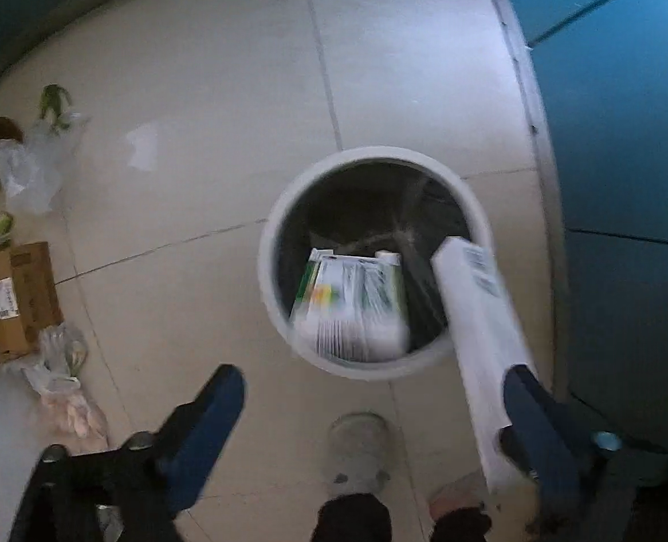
pixel x=392, y=111 minus pixel x=440, y=331 depth ... 0.19 metres.
nearer of pixel x=252, y=295 and pixel x=275, y=514 ... Pixel x=252, y=295.
pixel x=405, y=427 observed depth ... 0.68 metres.
more distant: pixel x=79, y=323 or pixel x=331, y=167 ... Pixel x=79, y=323.
dist pixel x=79, y=323 to pixel x=405, y=427 ... 0.75 metres.
true distance pixel x=275, y=514 to pixel x=252, y=295 ... 0.57 metres.
